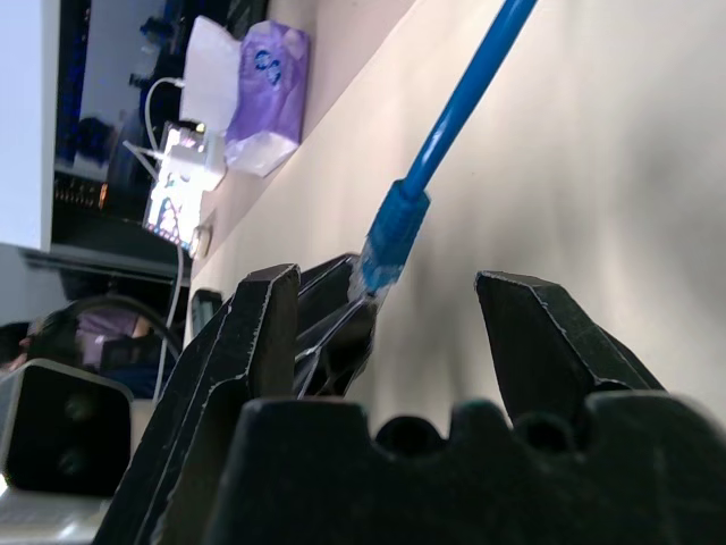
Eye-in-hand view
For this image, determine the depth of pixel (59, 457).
~14.1 centimeters.
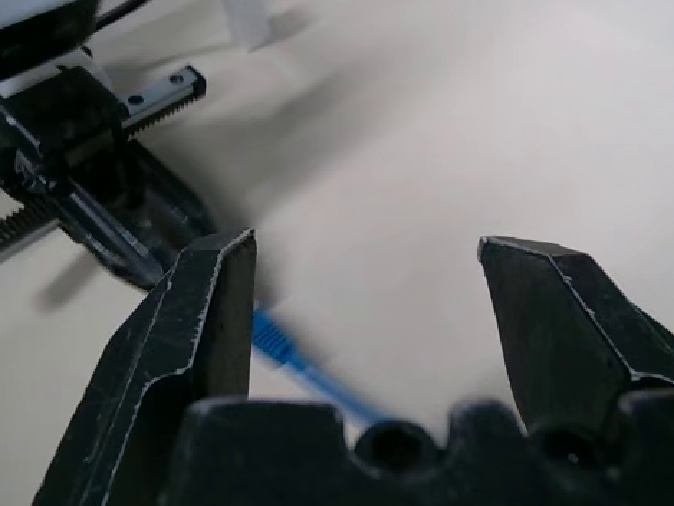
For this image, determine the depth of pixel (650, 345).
~6.8 centimeters.
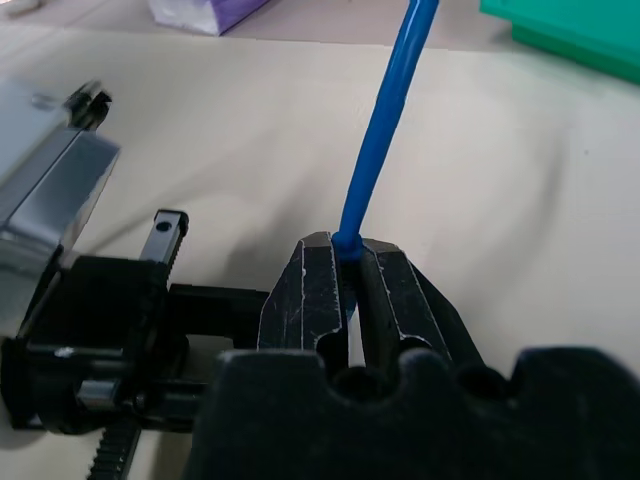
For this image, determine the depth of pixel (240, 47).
~33.7 centimeters.
